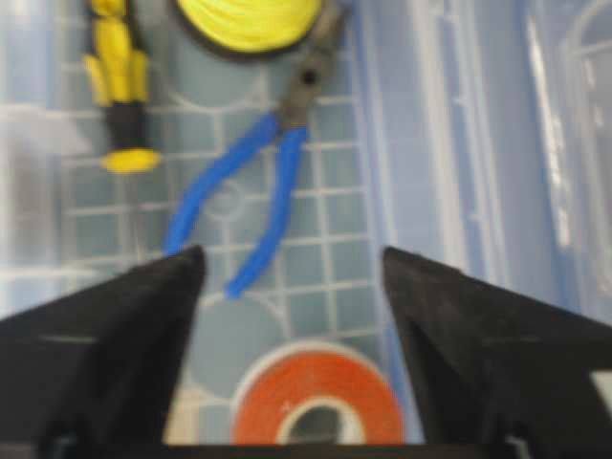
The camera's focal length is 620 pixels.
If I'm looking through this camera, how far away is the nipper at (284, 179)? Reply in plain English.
In camera coordinates, the nipper at (284, 179) has a depth of 12.5 inches.
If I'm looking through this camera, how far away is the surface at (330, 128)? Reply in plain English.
In camera coordinates, the surface at (330, 128) has a depth of 13.1 inches.
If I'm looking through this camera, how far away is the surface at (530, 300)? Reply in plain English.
In camera coordinates, the surface at (530, 300) has a depth of 4.2 inches.
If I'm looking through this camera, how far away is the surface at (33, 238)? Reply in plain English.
In camera coordinates, the surface at (33, 238) has a depth of 12.2 inches.
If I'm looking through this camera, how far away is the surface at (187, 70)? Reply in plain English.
In camera coordinates, the surface at (187, 70) has a depth of 12.9 inches.
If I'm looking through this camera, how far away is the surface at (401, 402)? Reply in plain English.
In camera coordinates, the surface at (401, 402) has a depth of 12.5 inches.
